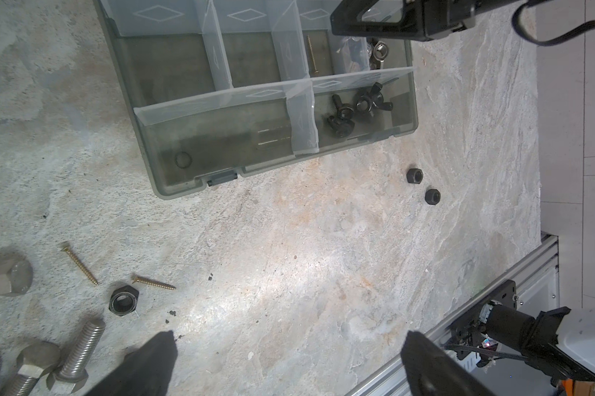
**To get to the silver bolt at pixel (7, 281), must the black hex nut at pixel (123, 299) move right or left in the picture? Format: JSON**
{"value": "left"}

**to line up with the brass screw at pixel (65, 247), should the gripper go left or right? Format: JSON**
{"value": "left"}

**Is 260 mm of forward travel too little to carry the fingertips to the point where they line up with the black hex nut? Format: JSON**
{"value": false}

